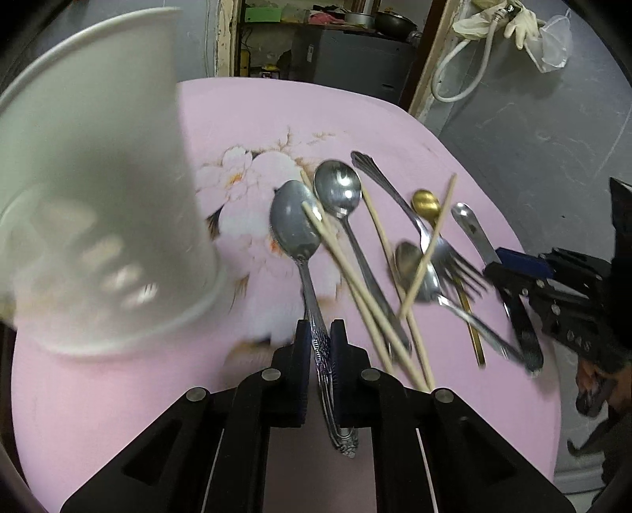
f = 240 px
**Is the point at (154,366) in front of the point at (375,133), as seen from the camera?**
Yes

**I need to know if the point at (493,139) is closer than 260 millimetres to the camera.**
No

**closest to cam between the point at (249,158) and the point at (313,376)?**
The point at (313,376)

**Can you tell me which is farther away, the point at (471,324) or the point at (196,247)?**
The point at (471,324)

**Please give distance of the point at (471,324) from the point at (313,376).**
113 millimetres

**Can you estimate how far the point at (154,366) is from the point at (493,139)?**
936 millimetres

